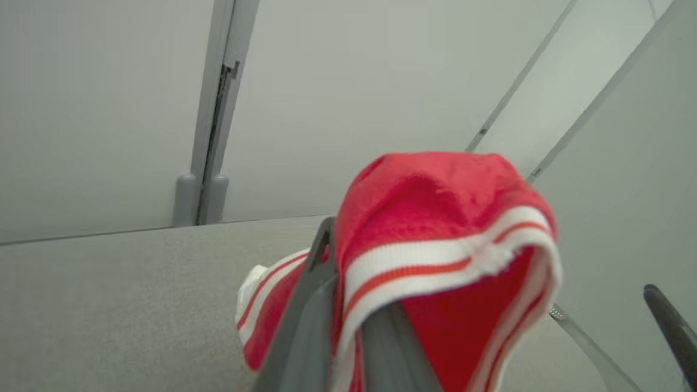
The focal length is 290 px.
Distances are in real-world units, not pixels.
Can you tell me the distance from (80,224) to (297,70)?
0.55 meters

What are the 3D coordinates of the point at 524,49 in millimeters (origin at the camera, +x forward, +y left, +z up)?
(972, -589, 491)

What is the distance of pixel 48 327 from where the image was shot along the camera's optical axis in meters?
0.23

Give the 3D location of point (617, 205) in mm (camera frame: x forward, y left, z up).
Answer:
(1028, -979, -36)

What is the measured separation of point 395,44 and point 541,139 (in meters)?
0.99

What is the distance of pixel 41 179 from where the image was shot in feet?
1.65

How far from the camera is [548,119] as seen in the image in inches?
49.63

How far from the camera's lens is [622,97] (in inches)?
38.83

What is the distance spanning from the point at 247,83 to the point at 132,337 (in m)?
0.49

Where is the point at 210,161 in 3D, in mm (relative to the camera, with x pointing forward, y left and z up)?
(666, 312, 78)

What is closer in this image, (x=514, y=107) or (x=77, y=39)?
(x=77, y=39)

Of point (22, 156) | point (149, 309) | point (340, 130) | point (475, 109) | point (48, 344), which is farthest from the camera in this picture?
point (475, 109)

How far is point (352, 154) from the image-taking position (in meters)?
0.88

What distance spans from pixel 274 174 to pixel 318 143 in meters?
0.14

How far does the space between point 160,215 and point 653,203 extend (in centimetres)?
148.9

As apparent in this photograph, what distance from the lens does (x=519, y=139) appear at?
128.4 centimetres

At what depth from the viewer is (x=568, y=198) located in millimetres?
1172

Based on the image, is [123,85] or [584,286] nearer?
[123,85]

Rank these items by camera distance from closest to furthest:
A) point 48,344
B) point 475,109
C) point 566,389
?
1. point 48,344
2. point 566,389
3. point 475,109

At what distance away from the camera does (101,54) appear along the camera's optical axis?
1.449ft

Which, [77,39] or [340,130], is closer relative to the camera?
[77,39]

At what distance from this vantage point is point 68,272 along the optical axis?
276mm

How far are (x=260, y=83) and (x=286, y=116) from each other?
3.89 inches
